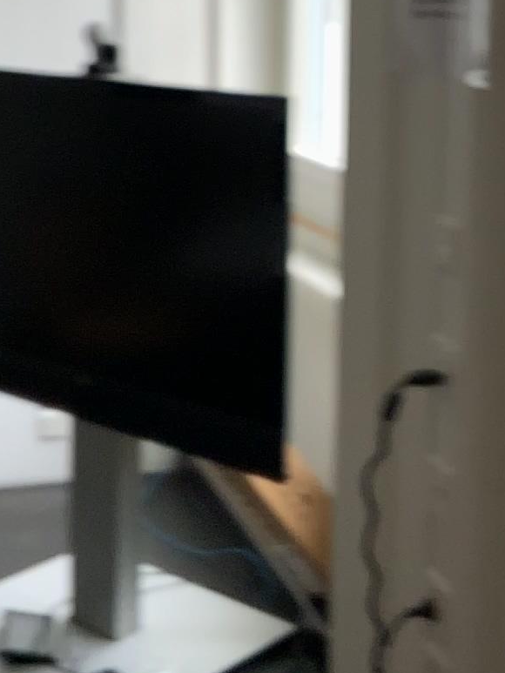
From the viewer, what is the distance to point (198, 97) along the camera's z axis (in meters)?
3.15

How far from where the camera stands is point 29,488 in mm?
4536

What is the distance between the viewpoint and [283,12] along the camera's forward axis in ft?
14.8

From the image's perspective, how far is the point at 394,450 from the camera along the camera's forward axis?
2.51 metres

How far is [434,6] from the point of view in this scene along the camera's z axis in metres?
2.14

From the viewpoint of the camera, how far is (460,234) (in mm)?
2064

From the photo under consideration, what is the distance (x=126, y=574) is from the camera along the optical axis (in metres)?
3.78

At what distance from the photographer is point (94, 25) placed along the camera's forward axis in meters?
4.33

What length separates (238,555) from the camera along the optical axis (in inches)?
159
